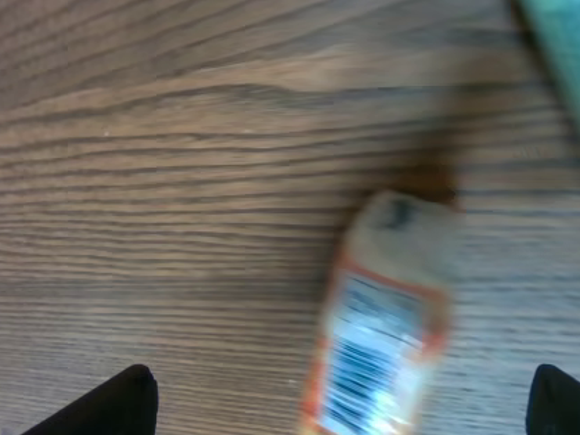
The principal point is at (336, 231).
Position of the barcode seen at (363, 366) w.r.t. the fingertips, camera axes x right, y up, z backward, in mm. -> [9, -5, -33]
